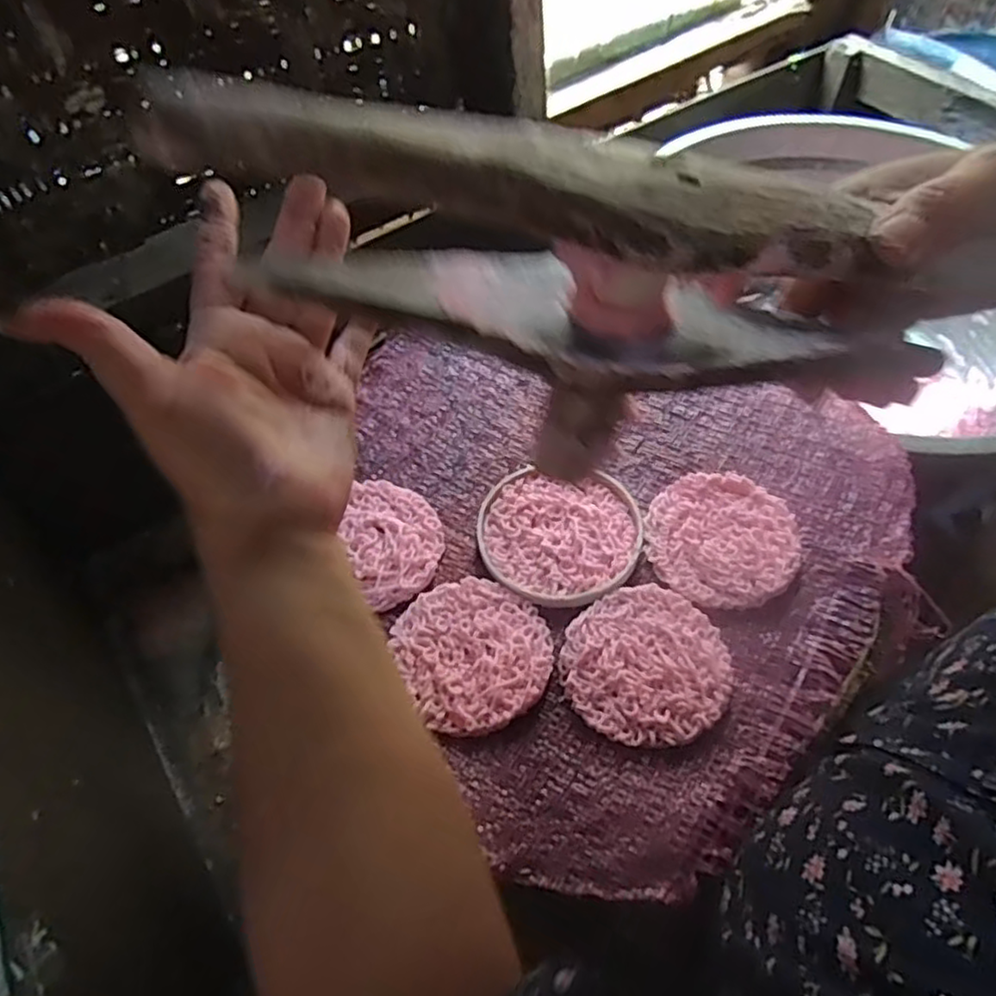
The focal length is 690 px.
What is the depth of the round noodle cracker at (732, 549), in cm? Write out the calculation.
Endpoints: (643, 539), (801, 539)
Physical span ≈ 8.5 cm
Span in pixels = 801 − 643 = 158 px
Distance = focal length × physical span ÷ span in pixels = 690 × 8.5 ÷ 158 = 37.1 cm
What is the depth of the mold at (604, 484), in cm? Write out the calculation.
Endpoints: (474, 536), (643, 536)
Physical span ≈ 9.2 cm
Span in pixels = 643 − 474 = 169 px
Distance = focal length × physical span ÷ span in pixels = 690 × 9.2 ÷ 169 = 37.6 cm
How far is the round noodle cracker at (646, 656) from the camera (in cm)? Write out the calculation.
Endpoints: (558, 669), (734, 669)
Physical span ≈ 8.5 cm
Span in pixels = 734 − 558 = 176 px
Distance = focal length × physical span ÷ span in pixels = 690 × 8.5 ÷ 176 = 33.3 cm
